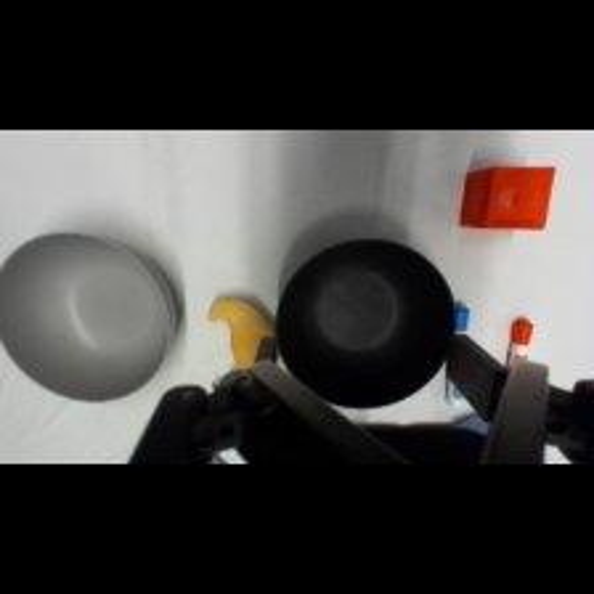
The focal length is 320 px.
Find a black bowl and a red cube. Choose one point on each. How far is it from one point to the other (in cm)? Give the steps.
Black bowl: at (364, 322), depth ≈ 36.3 cm
Red cube: at (507, 197), depth ≈ 28.9 cm
Offset across the image ≈ 16.3 cm
Depth offset = 36.3 - 28.9 = 7.4 cm
Distance = √(offset across the image² + depth offset²) = √(16.3² + 7.4²) = 17.9 cm
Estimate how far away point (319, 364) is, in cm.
35.4
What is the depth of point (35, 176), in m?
0.336
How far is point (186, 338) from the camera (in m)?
0.374
